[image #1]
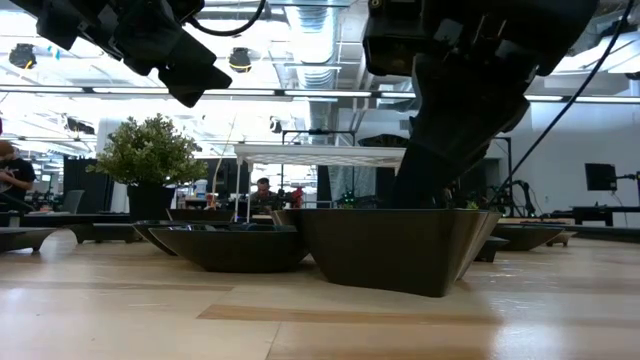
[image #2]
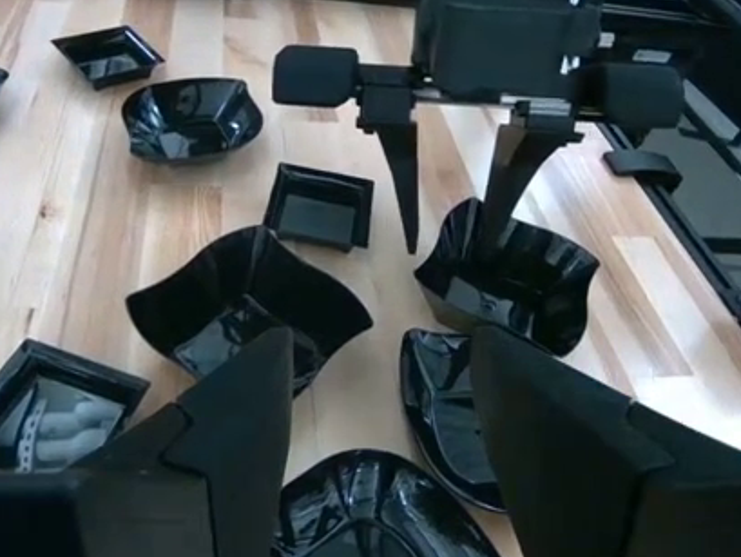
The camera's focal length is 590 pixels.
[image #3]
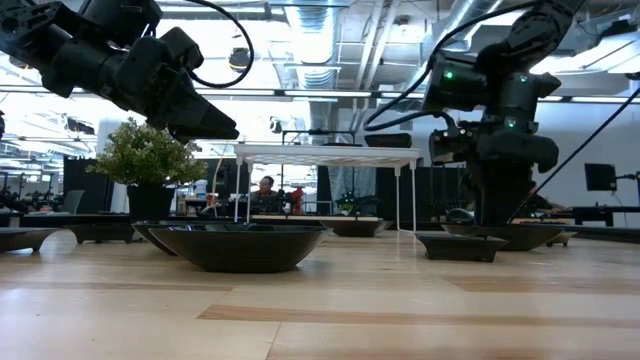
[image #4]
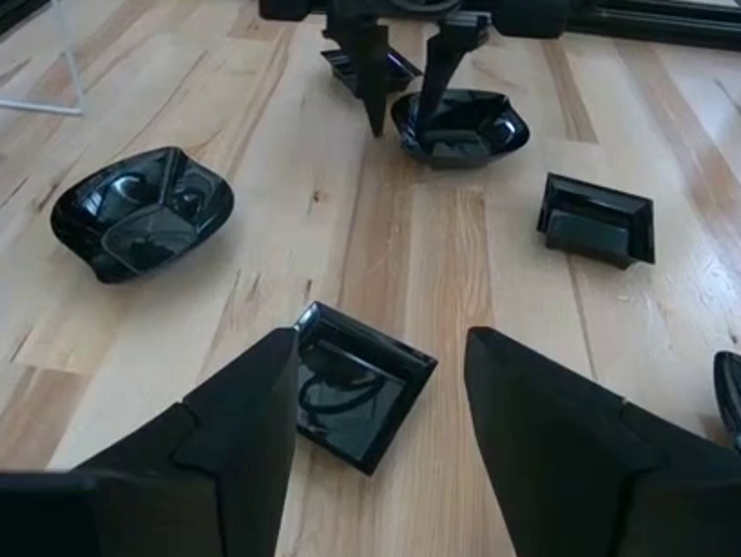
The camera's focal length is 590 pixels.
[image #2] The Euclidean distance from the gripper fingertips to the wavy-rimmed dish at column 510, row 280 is 237 millimetres.
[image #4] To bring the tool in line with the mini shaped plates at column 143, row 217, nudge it left.
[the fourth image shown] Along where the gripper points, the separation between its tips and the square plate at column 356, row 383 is 118 millimetres.
